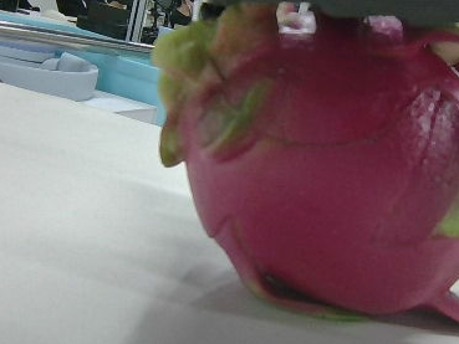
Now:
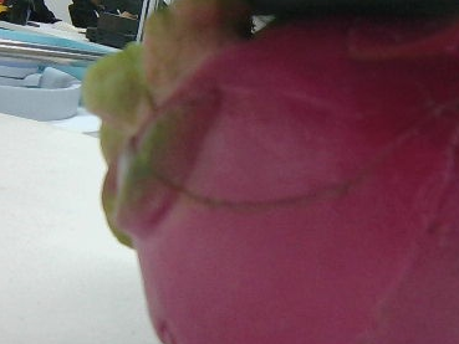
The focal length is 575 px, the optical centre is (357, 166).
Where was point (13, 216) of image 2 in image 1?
[79, 172]
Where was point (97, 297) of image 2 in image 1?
[165, 230]
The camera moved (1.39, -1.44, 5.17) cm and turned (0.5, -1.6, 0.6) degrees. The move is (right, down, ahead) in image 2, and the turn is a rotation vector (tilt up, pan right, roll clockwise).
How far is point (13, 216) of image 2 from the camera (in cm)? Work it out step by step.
Same point in image 1: (79, 172)
Lens distortion: small
With the camera's turn undone = (79, 172) rotated by (-0.5, 1.6, -0.6) degrees = (99, 180)
Shift in x = 99 - 13 = 86 px
Pixels from centre = 99 - 357 = -258 px
Depth = (focal length * move right - pixels from centre * move ahead) / shift = (575 * 1.39 - (-258) * 5.17) / 86 = (799.25 - (-1333.86)) / 86 = 2133.11 / 86 = 24.8 cm
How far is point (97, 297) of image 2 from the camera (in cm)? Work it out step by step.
Same point in image 1: (165, 230)
Lens distortion: small
With the camera's turn undone = (165, 230) rotated by (-0.5, 1.6, -0.6) degrees = (183, 236)
Shift in x = 183 - 97 = 86 px
Pixels from centre = 183 - 357 = -174 px
Depth = (focal length * move right - pixels from centre * move ahead) / shift = (575 * 1.39 - (-174) * 5.17) / 86 = (799.25 - (-899.58)) / 86 = 1698.83 / 86 = 19.8 cm
